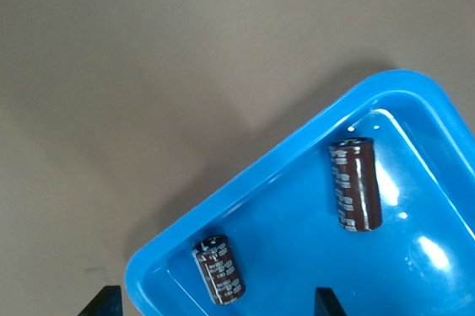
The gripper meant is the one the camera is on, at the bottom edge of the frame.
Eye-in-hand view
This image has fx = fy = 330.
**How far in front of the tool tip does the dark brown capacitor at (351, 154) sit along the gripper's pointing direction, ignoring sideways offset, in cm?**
5.4 centimeters

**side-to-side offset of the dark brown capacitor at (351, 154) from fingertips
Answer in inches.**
3.3 inches right

